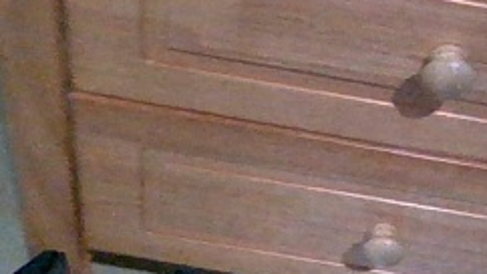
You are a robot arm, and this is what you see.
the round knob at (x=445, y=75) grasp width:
2.4 cm
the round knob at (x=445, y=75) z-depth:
36.2 cm
